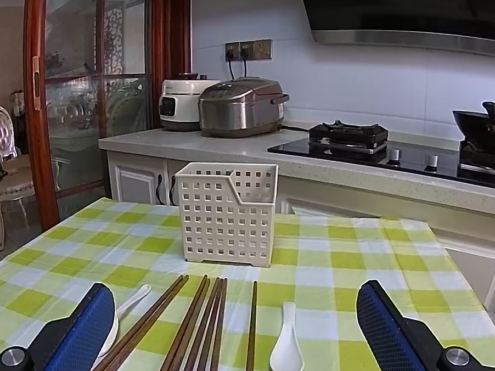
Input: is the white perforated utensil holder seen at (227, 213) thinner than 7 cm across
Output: No
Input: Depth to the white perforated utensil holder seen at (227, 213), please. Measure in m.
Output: Maybe 0.504 m.
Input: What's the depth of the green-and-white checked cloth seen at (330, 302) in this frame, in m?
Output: Approximately 0.432 m.
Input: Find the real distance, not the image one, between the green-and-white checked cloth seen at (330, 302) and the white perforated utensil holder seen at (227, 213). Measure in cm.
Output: My estimate is 19.7 cm.
